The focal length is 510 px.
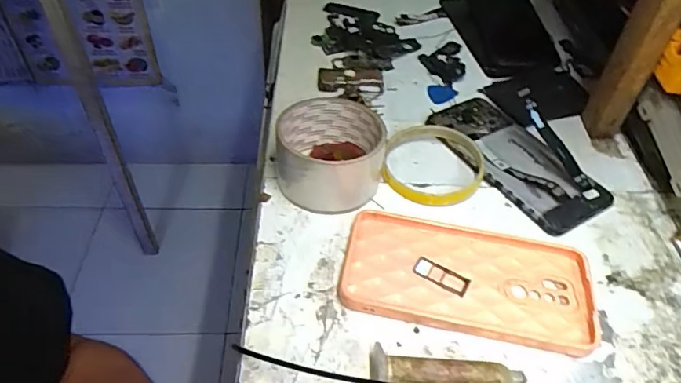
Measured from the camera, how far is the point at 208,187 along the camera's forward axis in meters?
1.845

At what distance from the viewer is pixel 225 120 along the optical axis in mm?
1742

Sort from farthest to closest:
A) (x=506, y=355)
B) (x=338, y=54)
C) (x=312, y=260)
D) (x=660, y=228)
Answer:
(x=338, y=54) > (x=660, y=228) > (x=312, y=260) > (x=506, y=355)

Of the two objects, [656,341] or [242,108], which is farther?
[242,108]

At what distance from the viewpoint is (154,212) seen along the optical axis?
1.627m

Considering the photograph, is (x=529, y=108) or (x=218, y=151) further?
(x=218, y=151)

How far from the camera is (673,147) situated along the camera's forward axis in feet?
1.316

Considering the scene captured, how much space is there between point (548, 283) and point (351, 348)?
0.146 m

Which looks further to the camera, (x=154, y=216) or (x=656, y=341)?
(x=154, y=216)

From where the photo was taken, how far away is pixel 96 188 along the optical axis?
1.641 metres

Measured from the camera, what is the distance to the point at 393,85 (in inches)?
20.18

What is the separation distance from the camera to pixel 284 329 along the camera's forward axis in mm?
323

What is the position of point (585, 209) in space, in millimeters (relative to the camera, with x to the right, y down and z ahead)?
(192, 14, 400)

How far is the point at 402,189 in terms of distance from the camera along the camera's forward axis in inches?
16.14

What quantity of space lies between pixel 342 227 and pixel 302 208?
36 mm

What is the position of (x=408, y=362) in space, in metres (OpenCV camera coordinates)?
(0.038, 0.097, 0.290)

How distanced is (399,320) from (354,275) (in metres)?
0.043

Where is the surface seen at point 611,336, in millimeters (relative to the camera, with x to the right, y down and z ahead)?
(176, 94, 332)

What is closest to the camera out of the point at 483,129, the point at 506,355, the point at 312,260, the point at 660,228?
the point at 506,355

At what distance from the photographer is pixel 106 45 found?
1.447 metres

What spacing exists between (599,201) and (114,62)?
4.683 ft

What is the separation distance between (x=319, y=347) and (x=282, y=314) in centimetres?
3.3

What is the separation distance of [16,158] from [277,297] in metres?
1.673
